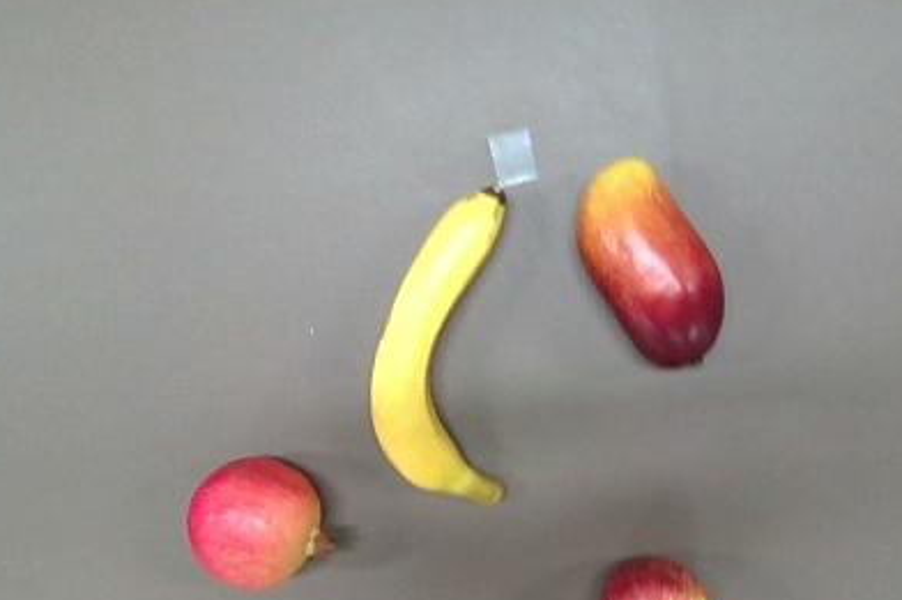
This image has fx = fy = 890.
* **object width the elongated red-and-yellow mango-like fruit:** 6.2 centimeters
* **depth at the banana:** 52.6 centimeters
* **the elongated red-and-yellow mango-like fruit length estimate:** 11.4 centimeters
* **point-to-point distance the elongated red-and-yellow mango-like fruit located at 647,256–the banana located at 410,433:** 17.0 centimeters
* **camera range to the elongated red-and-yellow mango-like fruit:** 48.2 centimeters
